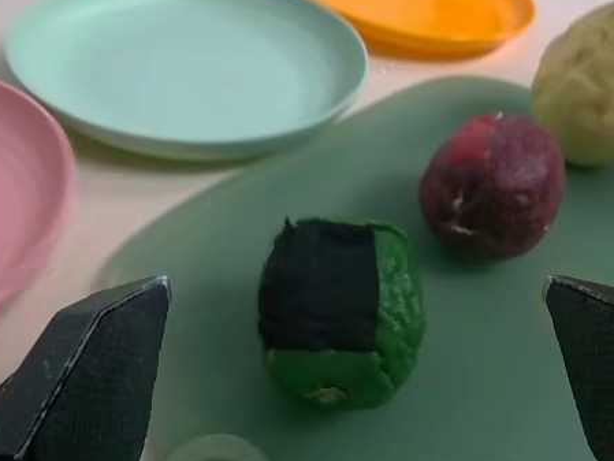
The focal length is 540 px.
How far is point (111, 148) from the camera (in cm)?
25.3
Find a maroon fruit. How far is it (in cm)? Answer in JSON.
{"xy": [492, 183], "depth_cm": 19.4}
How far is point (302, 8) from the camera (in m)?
0.36
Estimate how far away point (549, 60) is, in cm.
27.1
